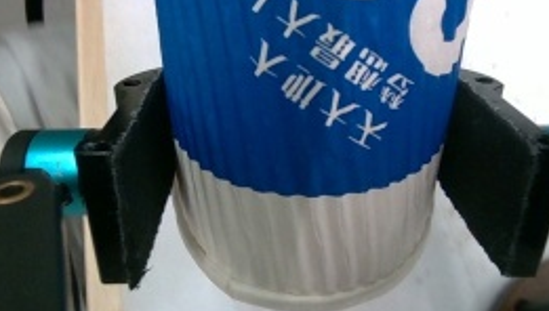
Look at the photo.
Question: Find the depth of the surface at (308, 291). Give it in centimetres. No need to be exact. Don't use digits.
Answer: Nine centimetres

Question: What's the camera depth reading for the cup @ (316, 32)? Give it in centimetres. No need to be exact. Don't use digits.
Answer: Seven centimetres

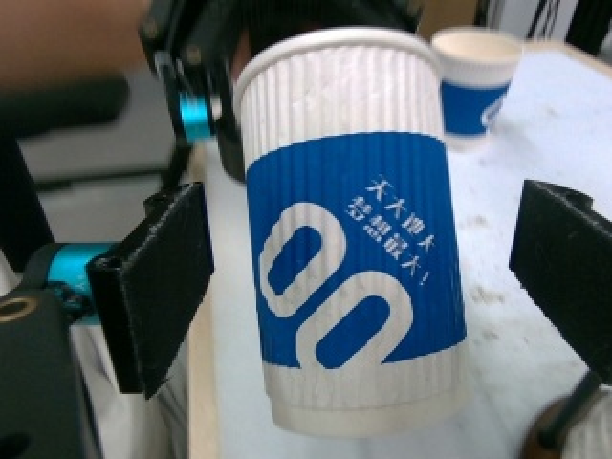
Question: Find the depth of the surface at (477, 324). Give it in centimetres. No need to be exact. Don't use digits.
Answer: Twenty-five centimetres

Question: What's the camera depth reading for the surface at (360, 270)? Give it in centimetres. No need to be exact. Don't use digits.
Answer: Ten centimetres

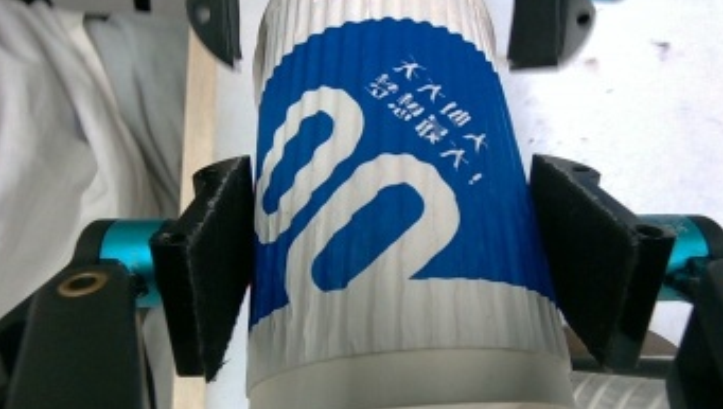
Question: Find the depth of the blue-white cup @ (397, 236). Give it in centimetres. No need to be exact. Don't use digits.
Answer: Seven centimetres

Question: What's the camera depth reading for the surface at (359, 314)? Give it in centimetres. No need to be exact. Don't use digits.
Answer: Six centimetres

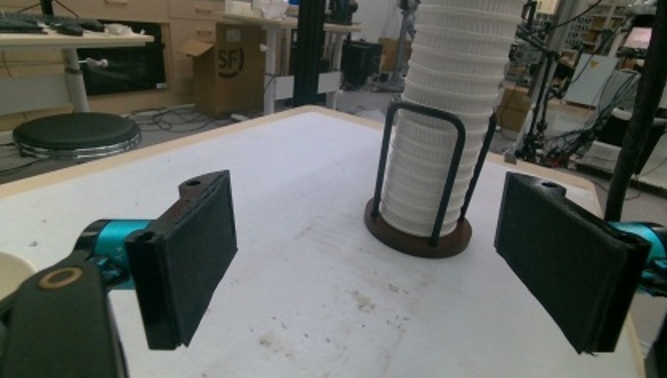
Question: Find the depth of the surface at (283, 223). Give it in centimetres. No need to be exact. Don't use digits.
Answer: Thirty-four centimetres

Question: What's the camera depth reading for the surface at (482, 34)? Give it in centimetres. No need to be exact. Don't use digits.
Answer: Twenty-five centimetres

